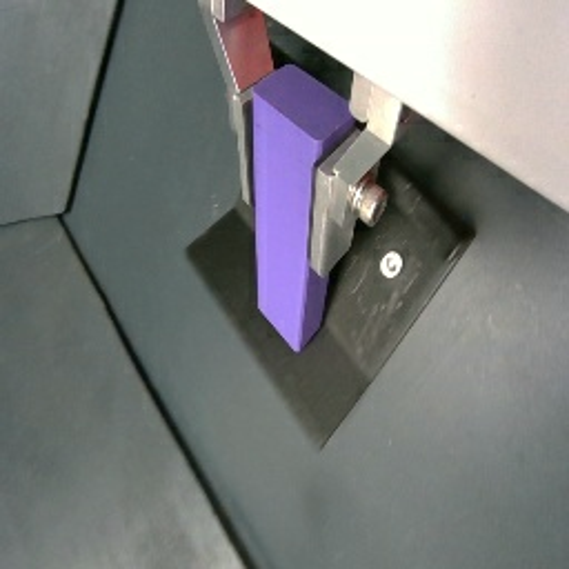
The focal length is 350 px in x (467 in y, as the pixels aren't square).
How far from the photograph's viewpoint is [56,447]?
11.01 inches

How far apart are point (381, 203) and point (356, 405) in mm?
117

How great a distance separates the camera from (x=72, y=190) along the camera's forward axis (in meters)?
0.347

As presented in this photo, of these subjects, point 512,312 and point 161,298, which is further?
point 161,298

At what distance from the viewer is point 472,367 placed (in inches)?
6.66

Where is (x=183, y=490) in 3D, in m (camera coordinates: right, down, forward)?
(-0.073, 0.119, 0.267)

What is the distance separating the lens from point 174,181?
10.56 inches

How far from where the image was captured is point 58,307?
1.052ft

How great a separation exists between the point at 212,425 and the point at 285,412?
0.071 meters

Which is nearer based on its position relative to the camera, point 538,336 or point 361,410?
point 538,336

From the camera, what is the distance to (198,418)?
27.7 cm

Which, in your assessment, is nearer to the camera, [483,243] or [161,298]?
[483,243]

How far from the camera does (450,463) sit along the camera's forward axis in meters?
0.179

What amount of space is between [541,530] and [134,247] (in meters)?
0.305

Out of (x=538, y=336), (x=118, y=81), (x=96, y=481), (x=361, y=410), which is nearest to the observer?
(x=538, y=336)

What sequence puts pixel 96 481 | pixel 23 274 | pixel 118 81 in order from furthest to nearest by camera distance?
pixel 23 274
pixel 118 81
pixel 96 481

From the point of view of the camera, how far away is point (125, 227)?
1.005 feet

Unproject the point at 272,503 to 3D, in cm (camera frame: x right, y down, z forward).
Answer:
(-0.4, 11.6, 24.4)

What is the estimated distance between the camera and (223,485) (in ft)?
0.882

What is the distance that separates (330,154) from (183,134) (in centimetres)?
17.2

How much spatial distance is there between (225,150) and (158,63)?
85mm

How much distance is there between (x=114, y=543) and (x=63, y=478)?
0.192ft

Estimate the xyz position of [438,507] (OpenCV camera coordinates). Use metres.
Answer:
(0.086, 0.090, 0.183)
